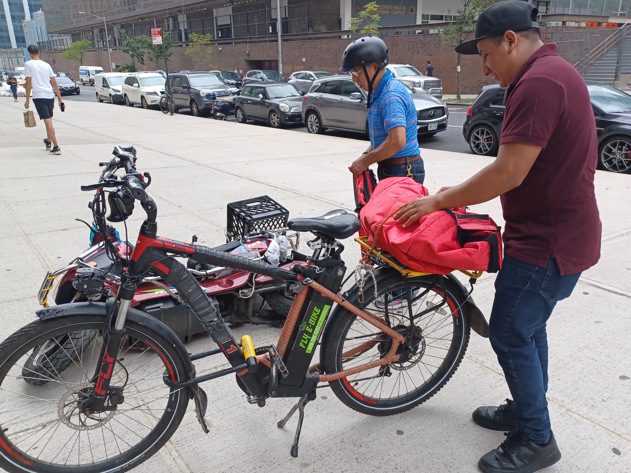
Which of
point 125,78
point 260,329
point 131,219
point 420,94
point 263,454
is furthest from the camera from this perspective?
point 125,78

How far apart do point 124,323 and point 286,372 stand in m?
0.77

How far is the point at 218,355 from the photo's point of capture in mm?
3284

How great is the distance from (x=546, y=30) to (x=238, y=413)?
3027 centimetres

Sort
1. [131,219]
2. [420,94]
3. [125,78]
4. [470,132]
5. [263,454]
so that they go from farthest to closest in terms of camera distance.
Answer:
[125,78] > [420,94] > [470,132] > [131,219] > [263,454]

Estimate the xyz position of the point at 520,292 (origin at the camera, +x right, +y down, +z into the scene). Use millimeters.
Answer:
(860, 234, 2142)

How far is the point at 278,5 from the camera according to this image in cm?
3704

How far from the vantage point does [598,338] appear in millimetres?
3454

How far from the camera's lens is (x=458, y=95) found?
2592 cm

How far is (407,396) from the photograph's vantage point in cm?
276

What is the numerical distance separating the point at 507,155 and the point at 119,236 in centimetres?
338

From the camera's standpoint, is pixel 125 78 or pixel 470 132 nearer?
pixel 470 132

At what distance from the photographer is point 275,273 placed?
7.51 ft

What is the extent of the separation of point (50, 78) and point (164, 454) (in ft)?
31.7

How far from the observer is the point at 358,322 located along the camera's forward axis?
2.59 m

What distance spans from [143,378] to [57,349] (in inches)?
17.7

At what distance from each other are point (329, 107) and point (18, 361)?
485 inches

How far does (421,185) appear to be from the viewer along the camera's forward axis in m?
2.70

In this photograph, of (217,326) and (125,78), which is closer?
(217,326)

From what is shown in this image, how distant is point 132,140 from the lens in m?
12.5

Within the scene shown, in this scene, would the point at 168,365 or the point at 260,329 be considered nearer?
the point at 168,365

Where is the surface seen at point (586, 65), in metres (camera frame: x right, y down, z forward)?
(13.73, -8.66, 26.03)

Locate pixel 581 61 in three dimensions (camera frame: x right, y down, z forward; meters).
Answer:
(13.74, -9.03, 26.47)
